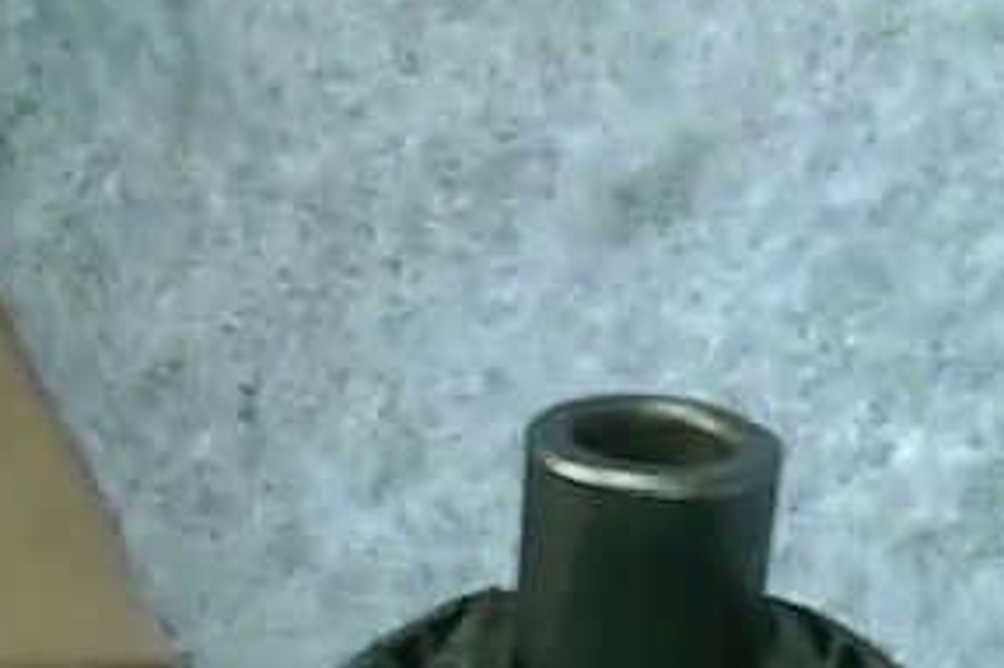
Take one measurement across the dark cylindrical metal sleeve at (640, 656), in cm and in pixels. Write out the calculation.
Physical span ≈ 1.7 cm
Edges: (520, 650), (761, 662)
Span in the image = √((761 − 520)² + (662 − 650)²) = 241 px
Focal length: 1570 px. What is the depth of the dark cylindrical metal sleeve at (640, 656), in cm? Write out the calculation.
Distance = focal length × physical span / span in the image = 1570 × 1.7 / 241 = 11.1 cm
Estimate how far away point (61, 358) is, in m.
0.199
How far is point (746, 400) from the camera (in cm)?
16.3
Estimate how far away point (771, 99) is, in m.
0.167
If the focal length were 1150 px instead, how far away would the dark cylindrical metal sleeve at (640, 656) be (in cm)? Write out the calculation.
Distance = focal length × physical span / span in the image = 1150 × 1.7 / 241 = 8.1 cm
